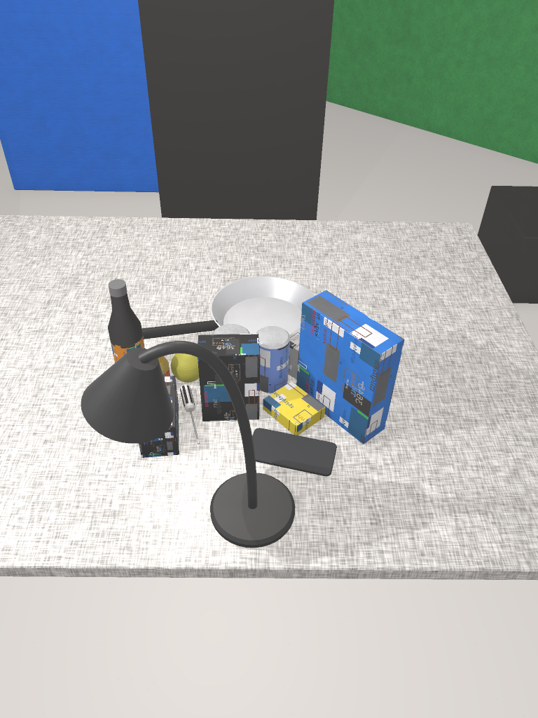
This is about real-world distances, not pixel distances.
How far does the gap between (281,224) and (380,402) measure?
0.793 meters

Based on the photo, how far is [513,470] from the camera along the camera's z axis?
1.035 meters

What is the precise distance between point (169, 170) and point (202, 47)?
0.500 metres

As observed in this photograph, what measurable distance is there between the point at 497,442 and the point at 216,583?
831 millimetres

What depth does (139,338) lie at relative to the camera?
109.3 centimetres

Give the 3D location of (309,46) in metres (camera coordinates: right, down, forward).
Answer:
(0.148, -1.144, 2.185)

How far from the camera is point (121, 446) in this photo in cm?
105.7

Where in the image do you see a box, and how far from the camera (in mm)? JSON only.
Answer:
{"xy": [242, 369], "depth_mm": 1024}

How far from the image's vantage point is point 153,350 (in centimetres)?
72.3

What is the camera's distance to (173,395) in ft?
3.450

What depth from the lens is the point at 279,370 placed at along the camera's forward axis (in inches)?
44.23

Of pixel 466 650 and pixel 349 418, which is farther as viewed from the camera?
pixel 466 650

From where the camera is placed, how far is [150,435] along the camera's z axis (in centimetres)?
76.0

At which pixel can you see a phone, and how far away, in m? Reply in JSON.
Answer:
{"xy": [293, 451], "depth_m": 1.046}

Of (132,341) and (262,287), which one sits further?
(262,287)

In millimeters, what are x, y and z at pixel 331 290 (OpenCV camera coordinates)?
(150, -164, 1428)

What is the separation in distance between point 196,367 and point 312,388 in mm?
225

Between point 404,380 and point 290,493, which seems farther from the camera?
point 404,380

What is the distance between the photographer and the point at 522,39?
3259 millimetres
